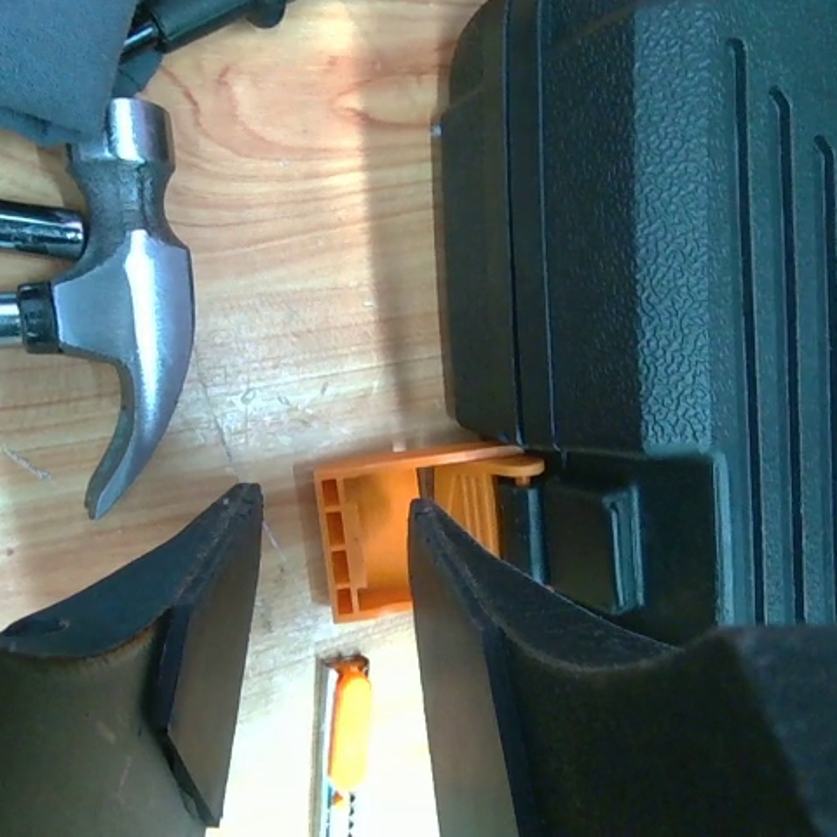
Determine whether the screwdriver at (170, 34) must be displaced right or left in the image frame to align with the gripper.
right
If the gripper wants to steer clear of the hammer at (119, 309), which way should it move laterally?
right
In image coordinates, must the hammer at (119, 309) move up or down to reach the screwdriver at (170, 34)?
up
